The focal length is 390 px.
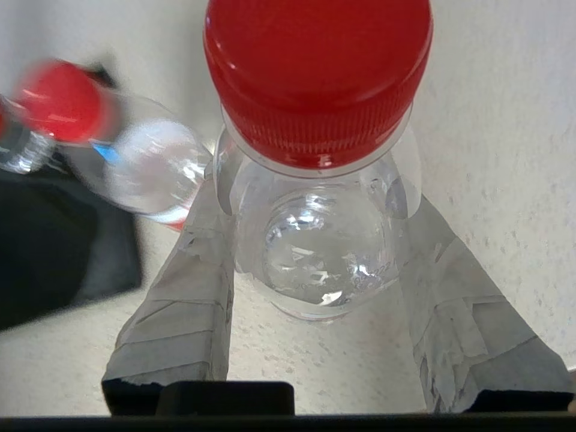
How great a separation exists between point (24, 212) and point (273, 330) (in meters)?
0.28

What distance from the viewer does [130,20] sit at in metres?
0.40

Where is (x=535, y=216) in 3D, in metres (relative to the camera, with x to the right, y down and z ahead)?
(0.189, 0.001, 0.295)

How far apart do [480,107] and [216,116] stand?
230 mm

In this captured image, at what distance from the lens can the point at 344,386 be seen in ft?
0.91

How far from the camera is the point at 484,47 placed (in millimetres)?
332

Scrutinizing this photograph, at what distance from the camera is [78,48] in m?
0.41

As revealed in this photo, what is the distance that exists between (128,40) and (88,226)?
198 mm

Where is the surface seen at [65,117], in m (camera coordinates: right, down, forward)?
(-0.087, -0.038, 0.148)

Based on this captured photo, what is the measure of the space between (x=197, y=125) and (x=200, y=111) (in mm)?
15

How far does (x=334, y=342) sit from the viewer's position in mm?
287

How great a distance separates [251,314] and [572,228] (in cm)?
25.2

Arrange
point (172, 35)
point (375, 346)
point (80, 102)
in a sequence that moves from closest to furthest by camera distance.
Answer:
point (80, 102)
point (375, 346)
point (172, 35)

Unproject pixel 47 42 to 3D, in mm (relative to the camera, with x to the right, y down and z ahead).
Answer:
(-267, -193, 420)

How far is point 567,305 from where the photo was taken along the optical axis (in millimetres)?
280

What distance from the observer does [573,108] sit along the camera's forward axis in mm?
308

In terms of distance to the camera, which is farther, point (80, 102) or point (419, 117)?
point (419, 117)

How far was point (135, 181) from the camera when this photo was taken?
196 mm

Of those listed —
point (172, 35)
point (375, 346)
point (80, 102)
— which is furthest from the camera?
point (172, 35)

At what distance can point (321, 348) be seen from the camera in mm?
287

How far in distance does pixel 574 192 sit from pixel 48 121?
34.5 cm

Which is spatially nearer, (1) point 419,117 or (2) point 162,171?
(2) point 162,171

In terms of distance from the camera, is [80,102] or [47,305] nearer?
[80,102]
